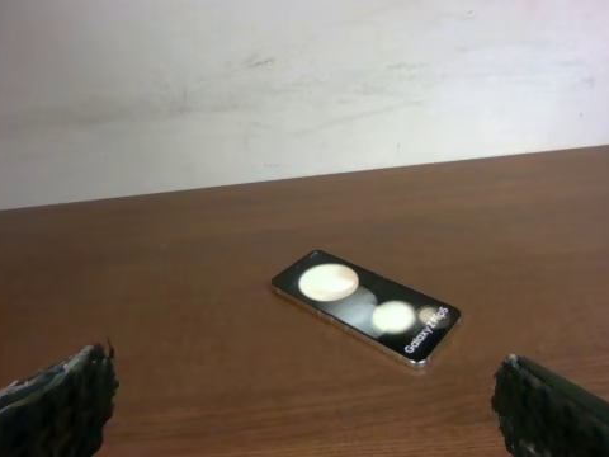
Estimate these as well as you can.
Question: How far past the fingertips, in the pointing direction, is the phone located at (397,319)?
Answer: About 0.198 m

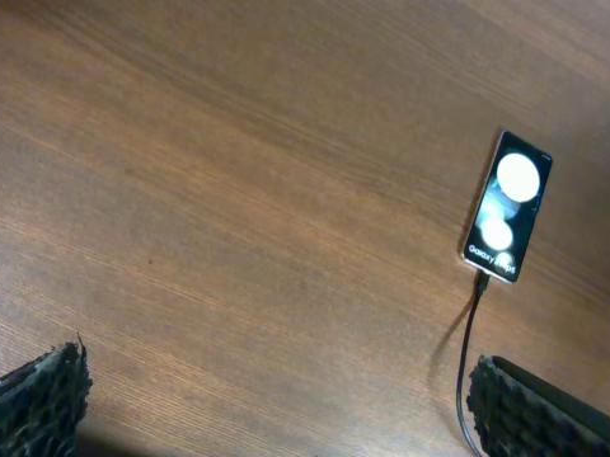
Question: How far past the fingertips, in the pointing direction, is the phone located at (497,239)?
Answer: About 0.326 m

